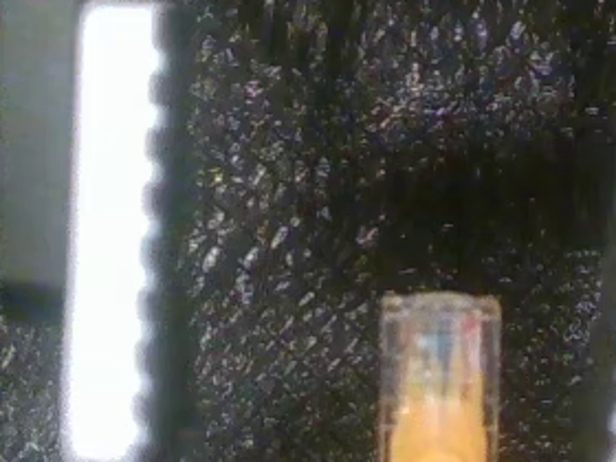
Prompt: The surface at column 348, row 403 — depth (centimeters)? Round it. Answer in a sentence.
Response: The surface at column 348, row 403 sits about 38 cm away.

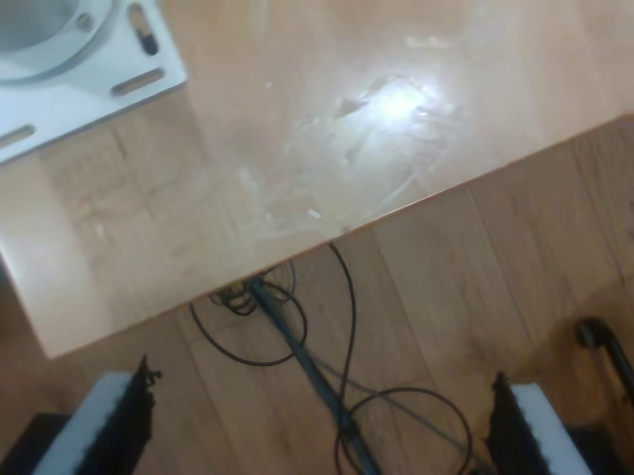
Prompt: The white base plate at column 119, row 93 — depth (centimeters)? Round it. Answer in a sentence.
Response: The white base plate at column 119, row 93 sits about 33 cm away.

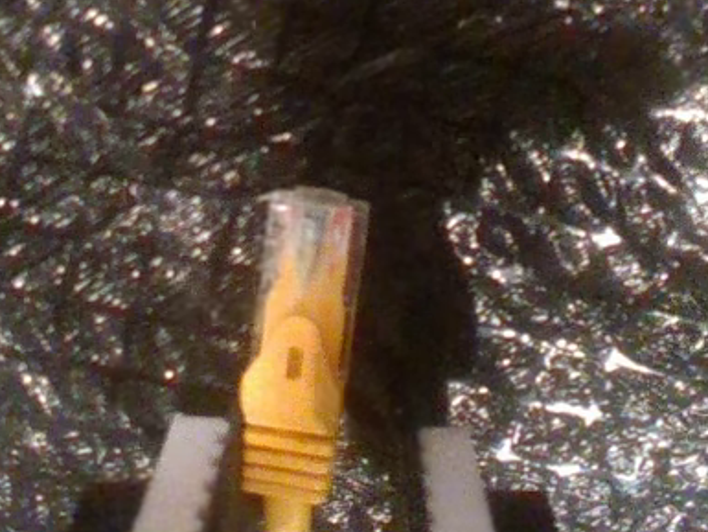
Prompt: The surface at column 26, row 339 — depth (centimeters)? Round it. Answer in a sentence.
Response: The surface at column 26, row 339 sits about 14 cm away.

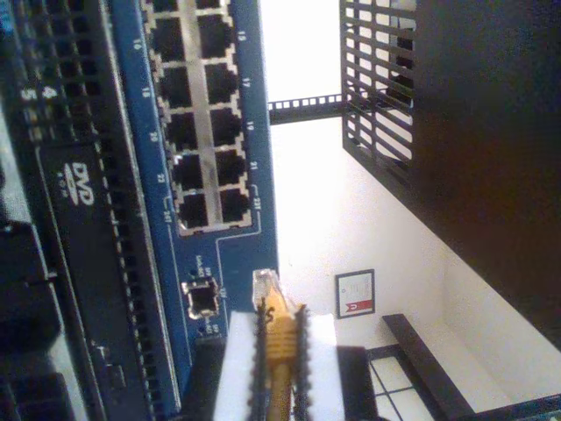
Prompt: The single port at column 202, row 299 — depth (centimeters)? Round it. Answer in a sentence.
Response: The single port at column 202, row 299 sits about 20 cm away.

